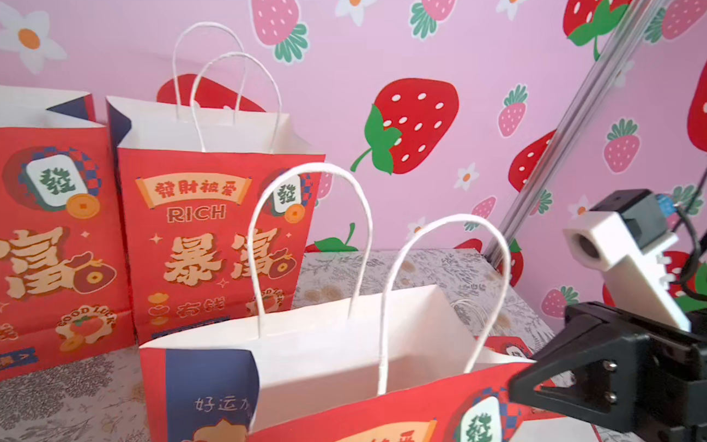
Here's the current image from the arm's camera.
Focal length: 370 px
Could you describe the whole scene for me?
Several red paper gift bags with white handles and Chinese lettering stand on a table with a pale floral-patterned surface. Behind them is a pink backdrop covered in strawberries and small white flowers. A black and white robotic gripper reaches in from the right, near the open bag in front.
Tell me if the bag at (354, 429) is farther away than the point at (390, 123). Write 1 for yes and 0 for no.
0
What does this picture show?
It shows a robotic gripper beside red paper gift bags with Chinese writing, set in front of a pink strawberry-patterned backdrop.
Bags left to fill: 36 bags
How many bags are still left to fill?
There are 36 bags left to fill.
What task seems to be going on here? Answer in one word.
Packing
